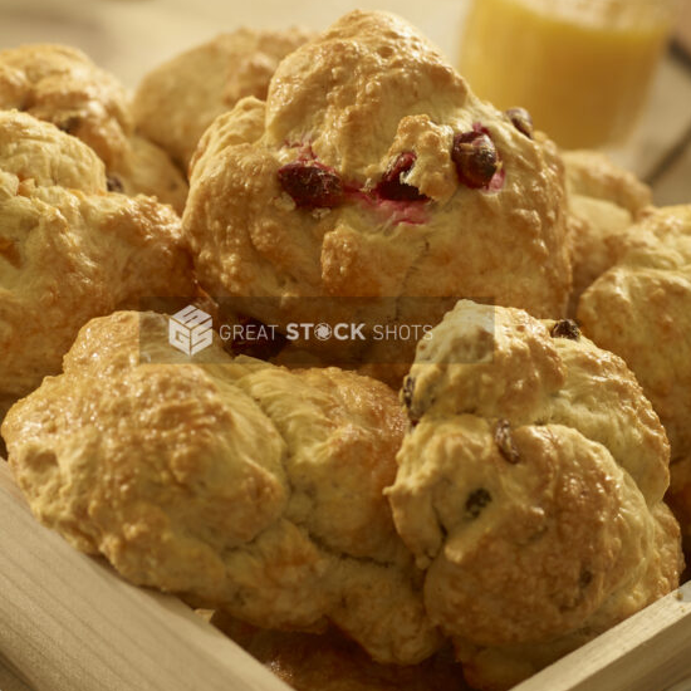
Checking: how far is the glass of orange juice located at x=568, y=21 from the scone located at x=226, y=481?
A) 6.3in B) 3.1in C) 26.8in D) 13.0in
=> D
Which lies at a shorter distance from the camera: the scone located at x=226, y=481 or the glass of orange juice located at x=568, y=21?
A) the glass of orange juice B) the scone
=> B
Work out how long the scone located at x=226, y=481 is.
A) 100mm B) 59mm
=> A
